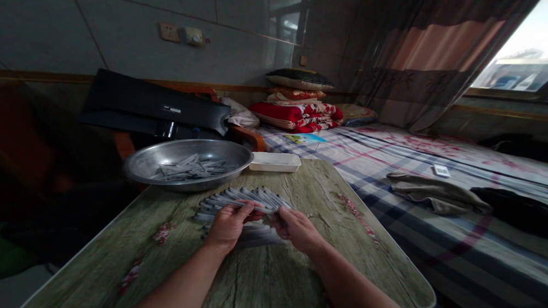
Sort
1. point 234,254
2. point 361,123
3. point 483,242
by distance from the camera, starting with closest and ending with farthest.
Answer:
point 234,254, point 483,242, point 361,123

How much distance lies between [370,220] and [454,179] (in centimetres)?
68.8

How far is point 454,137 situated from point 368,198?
1.769m

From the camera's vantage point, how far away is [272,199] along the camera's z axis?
1.610 feet

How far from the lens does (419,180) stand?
0.669 m

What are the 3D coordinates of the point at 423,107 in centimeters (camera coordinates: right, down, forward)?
(150.6, -60.9, 175.0)

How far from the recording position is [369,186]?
680 millimetres

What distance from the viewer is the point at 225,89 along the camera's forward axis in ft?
4.469

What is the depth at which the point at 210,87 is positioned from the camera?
1285 mm

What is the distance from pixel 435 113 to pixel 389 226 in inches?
71.65

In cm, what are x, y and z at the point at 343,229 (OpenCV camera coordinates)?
(18.1, 26.0, 41.3)

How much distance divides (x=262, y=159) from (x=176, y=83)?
91.1 centimetres

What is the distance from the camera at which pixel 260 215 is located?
0.348m

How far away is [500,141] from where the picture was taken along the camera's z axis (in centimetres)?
145.1

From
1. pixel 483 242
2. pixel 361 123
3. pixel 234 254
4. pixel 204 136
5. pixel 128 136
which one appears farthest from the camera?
pixel 361 123

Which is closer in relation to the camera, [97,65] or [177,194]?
[177,194]

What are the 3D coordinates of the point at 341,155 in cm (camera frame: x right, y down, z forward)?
(38.3, 1.4, 96.6)

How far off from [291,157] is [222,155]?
290mm

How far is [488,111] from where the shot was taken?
1.470 meters

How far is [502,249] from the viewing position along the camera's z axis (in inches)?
16.31

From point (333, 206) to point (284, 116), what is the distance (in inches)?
35.77

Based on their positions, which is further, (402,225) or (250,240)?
(402,225)

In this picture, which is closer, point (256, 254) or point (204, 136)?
point (256, 254)
